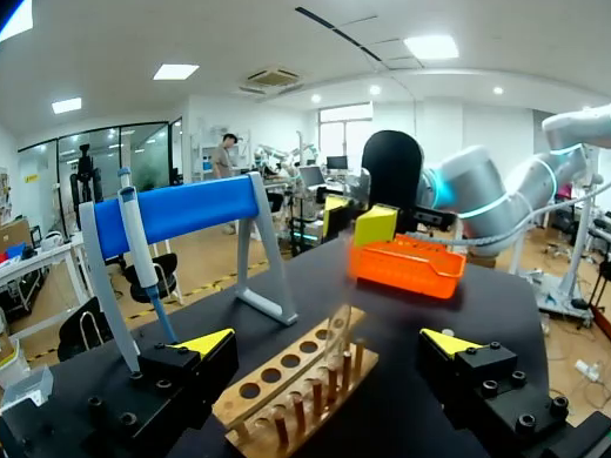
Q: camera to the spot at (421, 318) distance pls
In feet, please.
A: about 1.4 feet
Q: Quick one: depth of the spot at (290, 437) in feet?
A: about 0.7 feet
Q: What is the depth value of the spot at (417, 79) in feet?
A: about 11.0 feet
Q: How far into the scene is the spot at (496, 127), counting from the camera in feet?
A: about 11.6 feet
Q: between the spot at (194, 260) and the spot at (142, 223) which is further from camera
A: the spot at (194, 260)
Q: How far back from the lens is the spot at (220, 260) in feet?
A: about 9.2 feet
